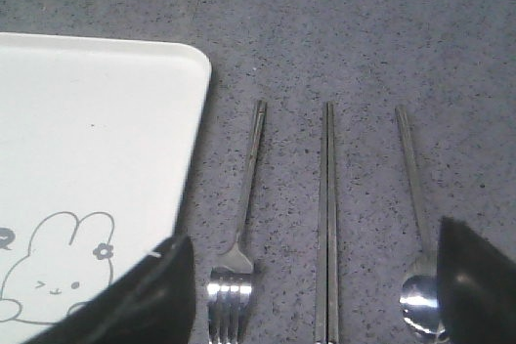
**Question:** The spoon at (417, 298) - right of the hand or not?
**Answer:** yes

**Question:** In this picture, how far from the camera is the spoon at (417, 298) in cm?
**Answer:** roughly 28.3 centimeters

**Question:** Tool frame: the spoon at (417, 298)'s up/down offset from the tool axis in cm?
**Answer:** down: 11.7 centimeters

